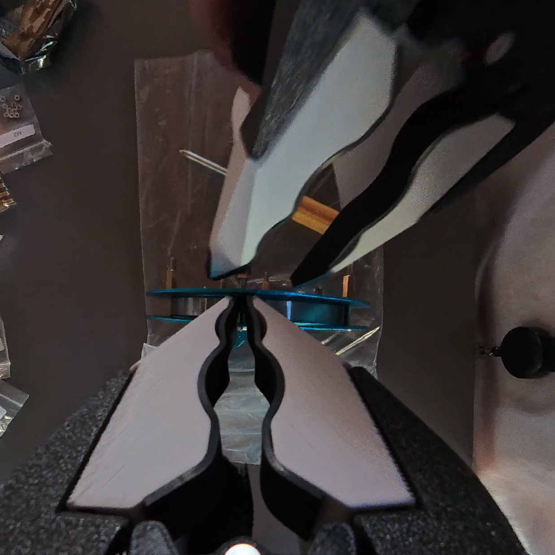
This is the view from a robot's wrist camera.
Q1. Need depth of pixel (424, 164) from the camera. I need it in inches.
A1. Somewhere near 5.3 inches.

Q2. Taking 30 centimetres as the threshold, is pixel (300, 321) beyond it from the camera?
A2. nope

